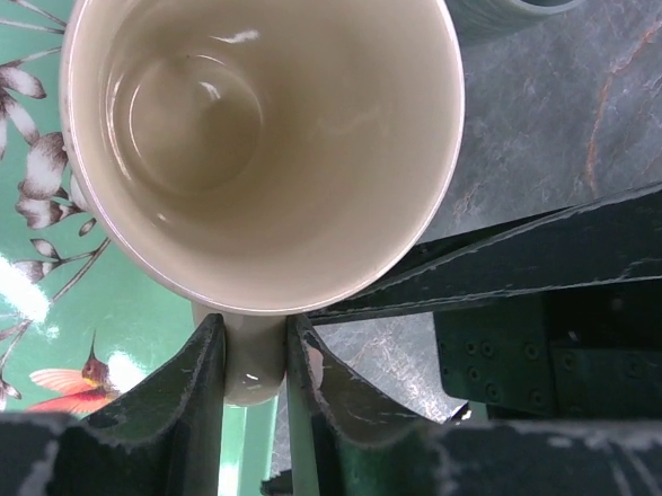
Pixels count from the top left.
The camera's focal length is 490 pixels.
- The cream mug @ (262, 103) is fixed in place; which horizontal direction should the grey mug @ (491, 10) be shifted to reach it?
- Left
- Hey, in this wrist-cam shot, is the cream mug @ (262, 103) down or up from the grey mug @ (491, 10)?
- Down
